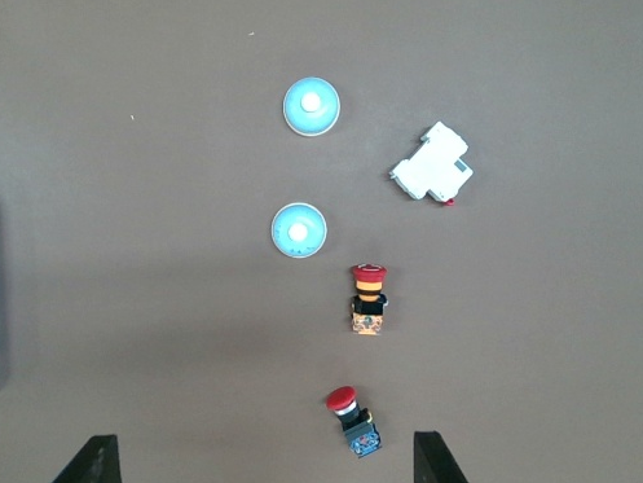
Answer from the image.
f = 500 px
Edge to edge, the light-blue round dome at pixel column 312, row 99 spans 6 cm.
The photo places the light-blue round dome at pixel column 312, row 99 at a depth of 54 cm.
